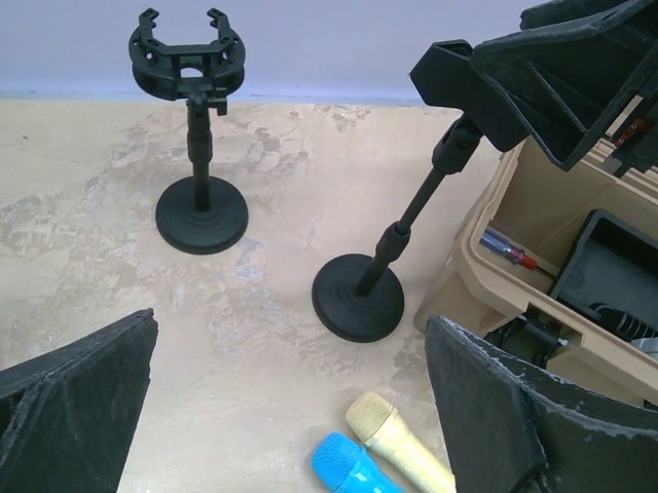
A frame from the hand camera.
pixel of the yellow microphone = (393, 438)
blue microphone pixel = (346, 461)
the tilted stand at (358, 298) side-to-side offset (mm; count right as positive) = 58
